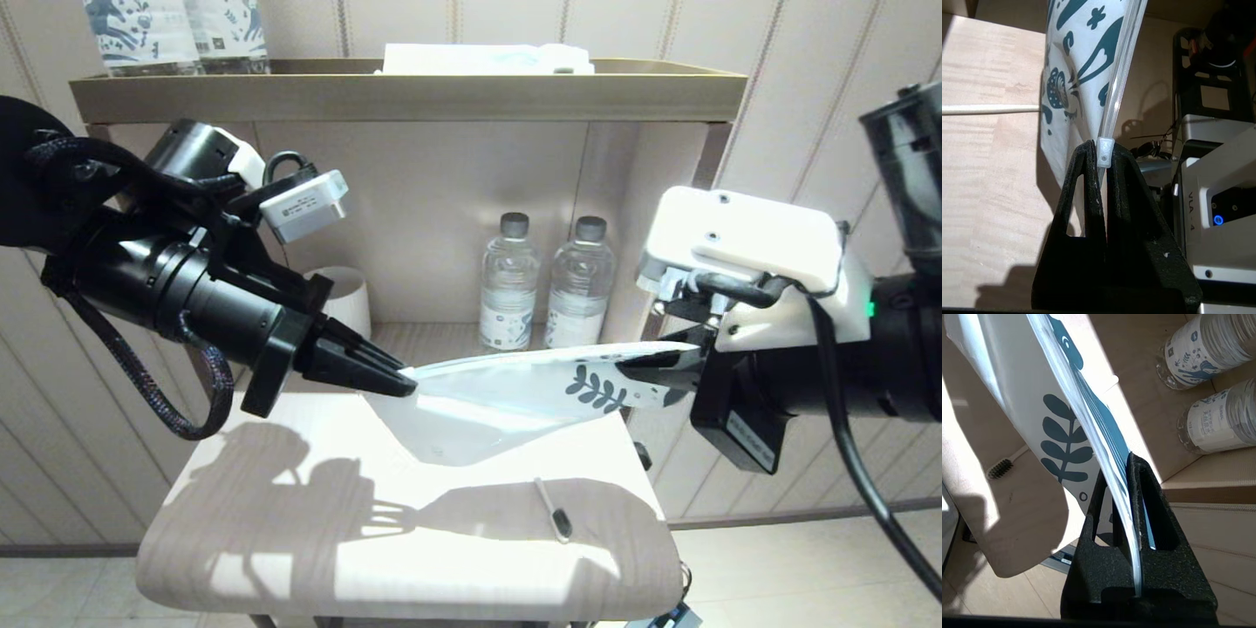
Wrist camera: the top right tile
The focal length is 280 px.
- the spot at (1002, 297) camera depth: 232 millimetres
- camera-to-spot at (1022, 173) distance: 278 millimetres
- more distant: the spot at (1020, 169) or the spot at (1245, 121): The spot at (1245, 121)
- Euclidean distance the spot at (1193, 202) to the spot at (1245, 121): 214 millimetres
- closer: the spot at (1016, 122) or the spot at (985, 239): The spot at (985, 239)
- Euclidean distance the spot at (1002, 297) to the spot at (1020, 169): 116 millimetres
